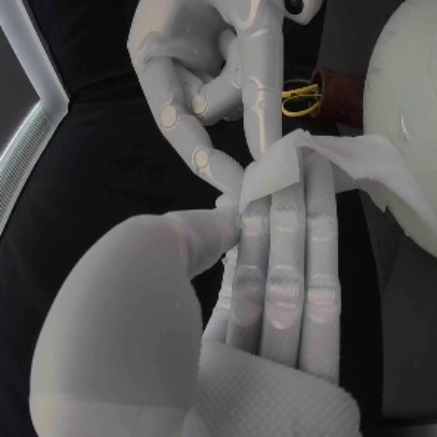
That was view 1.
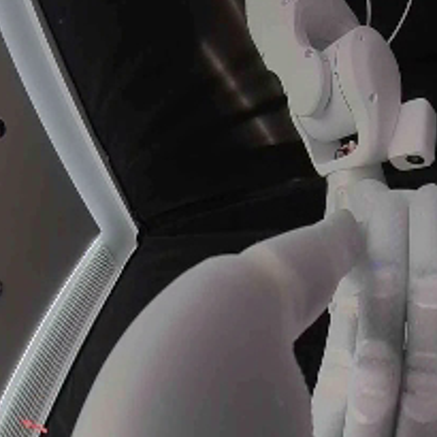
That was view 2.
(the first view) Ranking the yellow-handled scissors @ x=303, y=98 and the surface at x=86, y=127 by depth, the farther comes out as the surface at x=86, y=127.
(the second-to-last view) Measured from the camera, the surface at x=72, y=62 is 101.4 cm away.
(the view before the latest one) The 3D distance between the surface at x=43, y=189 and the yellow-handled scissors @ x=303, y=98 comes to 127.4 cm.
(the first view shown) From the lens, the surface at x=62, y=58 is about 98.1 cm away.
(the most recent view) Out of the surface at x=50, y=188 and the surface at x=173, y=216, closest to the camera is the surface at x=50, y=188.
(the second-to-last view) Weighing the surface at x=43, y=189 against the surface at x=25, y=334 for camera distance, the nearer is the surface at x=25, y=334.
